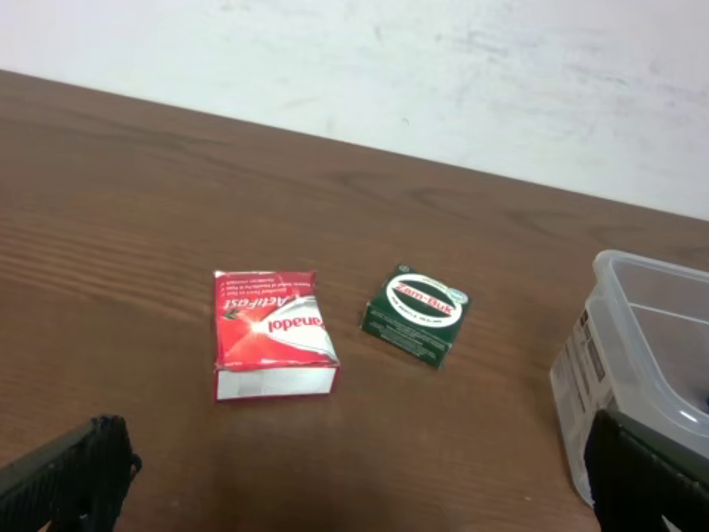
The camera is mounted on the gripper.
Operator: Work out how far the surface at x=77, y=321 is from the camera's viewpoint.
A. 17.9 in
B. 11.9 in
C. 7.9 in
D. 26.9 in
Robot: B
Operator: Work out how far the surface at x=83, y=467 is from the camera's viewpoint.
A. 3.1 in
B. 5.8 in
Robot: A
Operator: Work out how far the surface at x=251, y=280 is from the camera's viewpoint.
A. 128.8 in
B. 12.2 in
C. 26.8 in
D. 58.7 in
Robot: B
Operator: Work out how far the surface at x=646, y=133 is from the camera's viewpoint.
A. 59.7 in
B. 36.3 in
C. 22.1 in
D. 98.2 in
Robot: C
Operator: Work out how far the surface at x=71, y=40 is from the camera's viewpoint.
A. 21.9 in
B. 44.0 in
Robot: A
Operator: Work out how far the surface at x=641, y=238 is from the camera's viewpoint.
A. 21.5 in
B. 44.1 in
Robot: A
